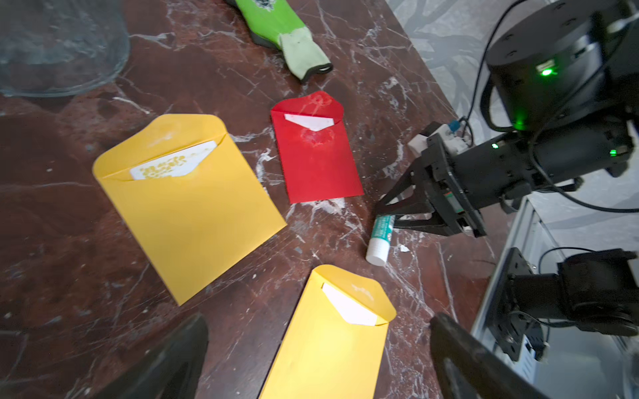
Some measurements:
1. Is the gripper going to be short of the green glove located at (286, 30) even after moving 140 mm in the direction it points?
yes
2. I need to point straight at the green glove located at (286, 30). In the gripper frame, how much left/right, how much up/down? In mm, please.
You'd move 45 mm to the left and 145 mm up.
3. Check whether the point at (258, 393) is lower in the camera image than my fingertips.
Yes.
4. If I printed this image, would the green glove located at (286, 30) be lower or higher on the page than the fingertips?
The green glove located at (286, 30) is higher in the image.
